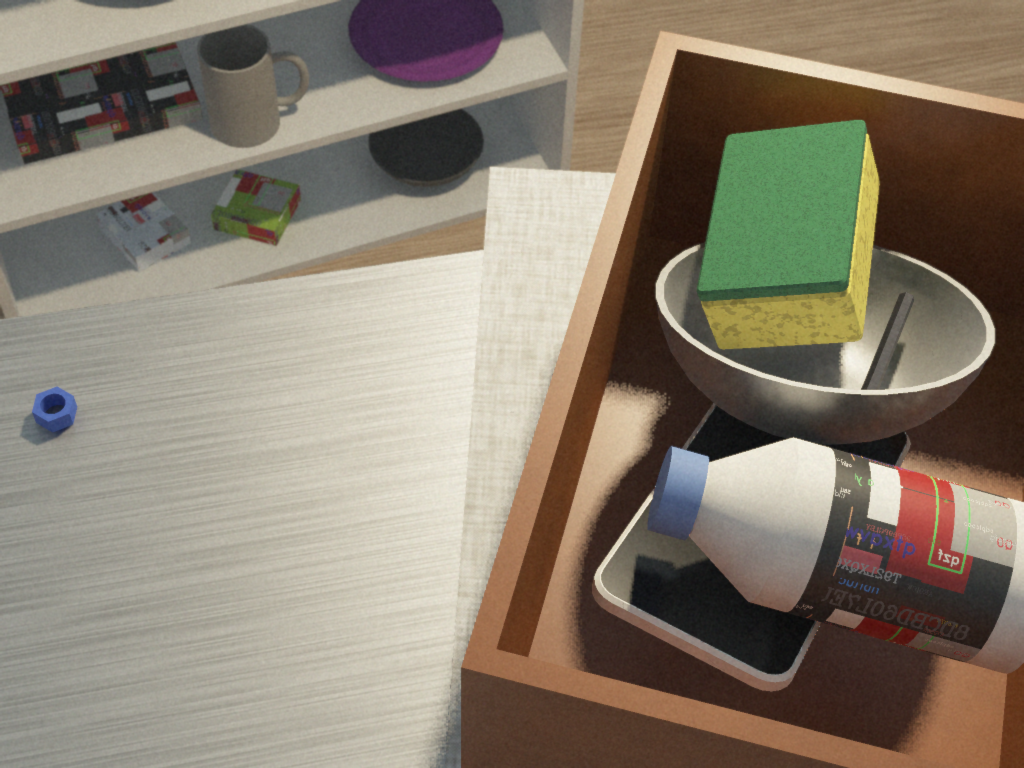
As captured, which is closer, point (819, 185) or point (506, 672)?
point (506, 672)

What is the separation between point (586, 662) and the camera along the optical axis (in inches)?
23.85

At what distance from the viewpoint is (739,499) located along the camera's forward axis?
516 mm

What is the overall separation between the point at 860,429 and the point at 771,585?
81 mm

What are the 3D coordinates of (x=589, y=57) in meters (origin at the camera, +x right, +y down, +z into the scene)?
(0.104, -0.440, 2.092)

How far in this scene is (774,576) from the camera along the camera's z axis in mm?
511

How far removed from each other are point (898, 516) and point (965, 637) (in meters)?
0.047

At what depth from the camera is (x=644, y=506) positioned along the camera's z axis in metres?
0.573

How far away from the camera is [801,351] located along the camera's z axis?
650mm

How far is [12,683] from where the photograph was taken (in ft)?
1.961

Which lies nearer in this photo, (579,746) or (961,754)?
(579,746)

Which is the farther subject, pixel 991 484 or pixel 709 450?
pixel 991 484

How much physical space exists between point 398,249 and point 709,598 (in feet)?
4.521

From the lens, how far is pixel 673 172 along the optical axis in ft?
2.290

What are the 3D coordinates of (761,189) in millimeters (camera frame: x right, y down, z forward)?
(99, -77, 613)

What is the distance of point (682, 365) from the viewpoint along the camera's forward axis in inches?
23.16

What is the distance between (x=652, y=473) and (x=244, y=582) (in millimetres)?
176

